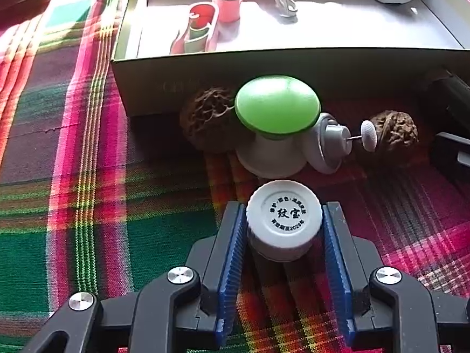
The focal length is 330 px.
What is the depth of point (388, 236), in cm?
13.1
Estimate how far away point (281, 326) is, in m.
0.103
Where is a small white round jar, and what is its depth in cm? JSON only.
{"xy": [283, 220], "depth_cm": 11.1}
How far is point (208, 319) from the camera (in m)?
0.067
